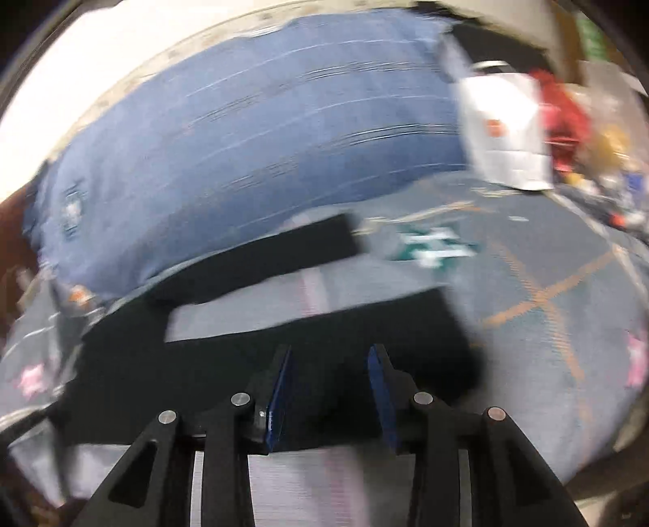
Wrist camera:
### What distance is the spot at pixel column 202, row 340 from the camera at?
The spot at pixel column 202, row 340 is at a depth of 0.238 meters.

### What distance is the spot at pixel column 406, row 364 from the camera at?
The spot at pixel column 406, row 364 is at a depth of 0.171 meters.

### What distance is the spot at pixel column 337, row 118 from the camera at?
The spot at pixel column 337, row 118 is at a depth of 0.378 meters.

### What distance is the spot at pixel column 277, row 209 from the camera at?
The spot at pixel column 277, row 209 is at a depth of 0.447 meters.

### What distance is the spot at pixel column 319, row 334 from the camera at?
The spot at pixel column 319, row 334 is at a depth of 0.210 meters.

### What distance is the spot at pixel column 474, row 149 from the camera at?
The spot at pixel column 474, row 149 is at a depth of 0.369 meters.

